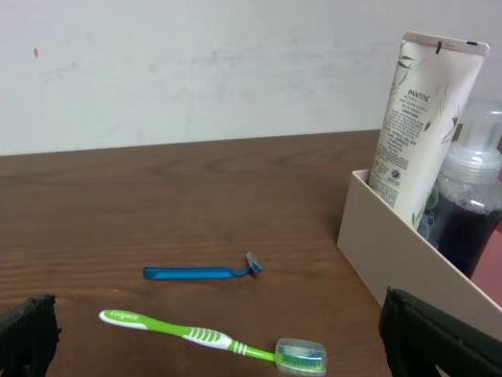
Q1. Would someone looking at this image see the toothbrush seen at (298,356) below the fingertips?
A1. yes

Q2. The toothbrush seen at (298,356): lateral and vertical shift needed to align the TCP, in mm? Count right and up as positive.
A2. 64, -146

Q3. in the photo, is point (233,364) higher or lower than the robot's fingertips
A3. lower

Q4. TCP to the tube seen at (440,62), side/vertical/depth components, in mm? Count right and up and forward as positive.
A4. 161, 48, 180

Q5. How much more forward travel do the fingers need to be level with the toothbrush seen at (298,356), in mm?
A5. 98

